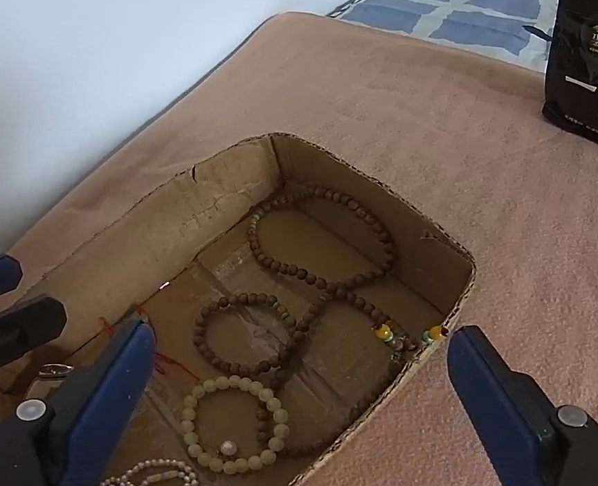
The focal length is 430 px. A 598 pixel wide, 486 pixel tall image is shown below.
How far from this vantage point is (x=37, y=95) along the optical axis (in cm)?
31.0

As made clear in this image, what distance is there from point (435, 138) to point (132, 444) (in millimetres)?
323

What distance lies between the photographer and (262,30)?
0.478 meters

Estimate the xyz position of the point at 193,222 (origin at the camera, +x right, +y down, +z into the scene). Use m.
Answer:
(-0.070, -0.013, 0.277)

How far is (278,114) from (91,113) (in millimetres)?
184

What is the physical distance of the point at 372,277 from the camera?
0.253 meters

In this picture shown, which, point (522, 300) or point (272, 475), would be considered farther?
point (522, 300)

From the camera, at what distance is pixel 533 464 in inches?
2.50

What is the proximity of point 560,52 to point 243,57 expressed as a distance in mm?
339

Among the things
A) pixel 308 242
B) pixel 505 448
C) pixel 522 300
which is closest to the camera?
pixel 505 448

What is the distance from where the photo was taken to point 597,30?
0.252m

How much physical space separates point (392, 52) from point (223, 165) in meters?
0.272

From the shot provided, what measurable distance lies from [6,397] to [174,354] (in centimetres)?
12.1

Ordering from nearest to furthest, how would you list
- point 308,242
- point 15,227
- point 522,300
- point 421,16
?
point 522,300 → point 308,242 → point 15,227 → point 421,16

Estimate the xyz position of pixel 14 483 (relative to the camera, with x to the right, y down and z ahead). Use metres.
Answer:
(-0.047, 0.042, 0.051)

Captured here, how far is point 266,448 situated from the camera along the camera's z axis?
0.206m

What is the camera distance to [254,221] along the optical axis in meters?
0.293

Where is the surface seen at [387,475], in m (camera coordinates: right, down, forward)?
(0.045, 0.121, 0.193)

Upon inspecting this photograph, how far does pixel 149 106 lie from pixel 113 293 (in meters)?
0.242

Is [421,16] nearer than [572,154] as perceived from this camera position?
No

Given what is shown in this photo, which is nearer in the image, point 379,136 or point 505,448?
point 505,448

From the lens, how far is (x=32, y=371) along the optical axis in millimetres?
233

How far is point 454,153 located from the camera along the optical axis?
32.9 centimetres
